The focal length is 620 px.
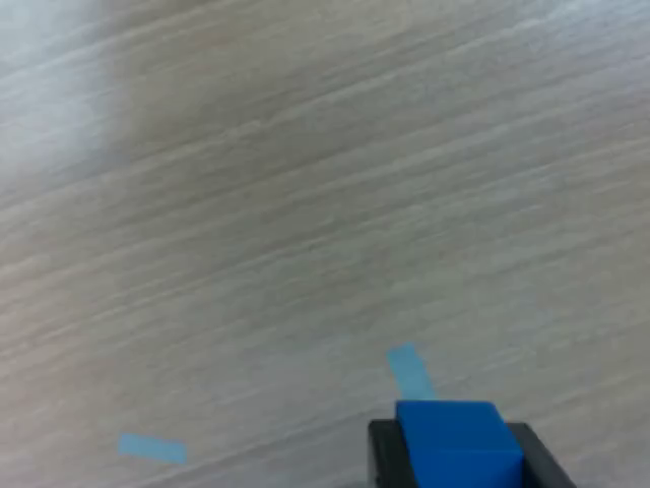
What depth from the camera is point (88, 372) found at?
0.691ft

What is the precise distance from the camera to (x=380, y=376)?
0.214m

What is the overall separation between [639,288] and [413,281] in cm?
7.6

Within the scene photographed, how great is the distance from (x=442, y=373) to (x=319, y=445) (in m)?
0.050

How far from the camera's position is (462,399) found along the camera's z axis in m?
0.217

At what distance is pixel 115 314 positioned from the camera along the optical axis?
0.678ft

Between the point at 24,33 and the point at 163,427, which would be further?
the point at 163,427

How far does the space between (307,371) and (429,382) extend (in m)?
0.042

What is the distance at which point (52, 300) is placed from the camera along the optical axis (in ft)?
0.673

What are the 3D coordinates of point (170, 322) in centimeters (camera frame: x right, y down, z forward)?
(-5.1, 2.6, 20.8)

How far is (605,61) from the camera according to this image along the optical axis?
19.4cm

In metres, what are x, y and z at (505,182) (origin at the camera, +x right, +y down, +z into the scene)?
(0.059, -0.020, 0.201)

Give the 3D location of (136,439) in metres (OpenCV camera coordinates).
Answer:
(-0.065, 0.067, 0.216)

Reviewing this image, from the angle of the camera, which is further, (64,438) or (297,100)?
(64,438)

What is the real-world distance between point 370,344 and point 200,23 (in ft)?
0.380

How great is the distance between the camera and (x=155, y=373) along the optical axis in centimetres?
21.1

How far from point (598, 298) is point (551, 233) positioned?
0.093ft

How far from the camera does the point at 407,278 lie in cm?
20.7

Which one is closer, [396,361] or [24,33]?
[24,33]

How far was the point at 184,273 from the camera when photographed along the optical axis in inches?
8.05

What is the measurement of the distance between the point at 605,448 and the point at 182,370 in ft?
0.496
